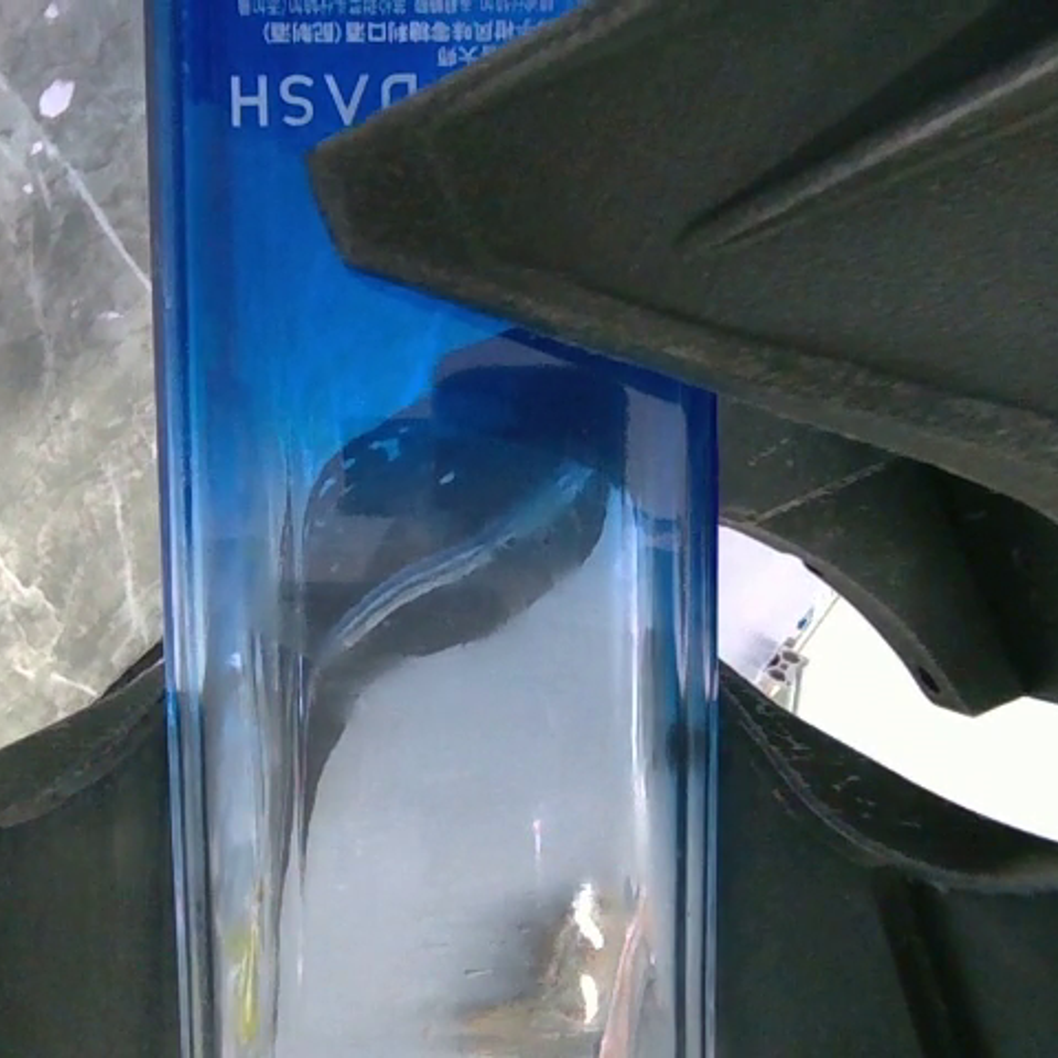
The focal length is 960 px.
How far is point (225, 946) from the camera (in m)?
0.101
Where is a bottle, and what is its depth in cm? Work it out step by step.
Location: (439, 479)
Endpoints: (166, 534), (713, 522)
Apparent size = √((713 − 166)² + (534 − 522)²) = 547 px
Actual size ≈ 5.6 cm
Distance = focal length × actual size / apparent size = 960 × 5.6 / 547 = 9.8 cm
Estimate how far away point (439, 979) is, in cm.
10.1
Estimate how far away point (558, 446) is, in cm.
9.7
